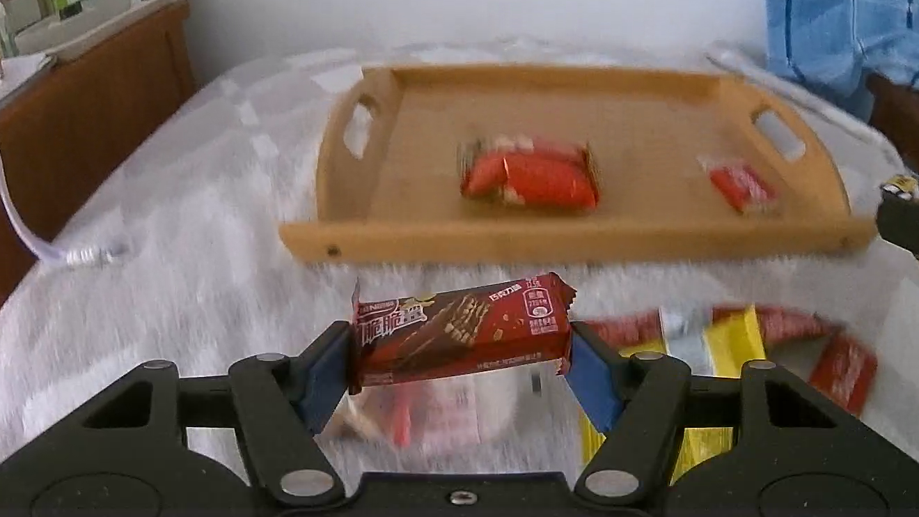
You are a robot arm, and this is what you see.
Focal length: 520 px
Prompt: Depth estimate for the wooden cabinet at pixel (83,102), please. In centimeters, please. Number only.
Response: 44.0

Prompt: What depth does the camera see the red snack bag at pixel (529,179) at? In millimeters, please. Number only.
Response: 297

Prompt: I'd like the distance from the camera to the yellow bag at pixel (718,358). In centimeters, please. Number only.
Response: 19.7

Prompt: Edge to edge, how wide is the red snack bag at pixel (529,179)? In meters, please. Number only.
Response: 0.042

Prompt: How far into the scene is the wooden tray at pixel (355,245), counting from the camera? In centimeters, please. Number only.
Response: 28.1

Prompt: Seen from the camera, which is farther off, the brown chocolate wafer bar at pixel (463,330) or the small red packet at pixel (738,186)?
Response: small red packet

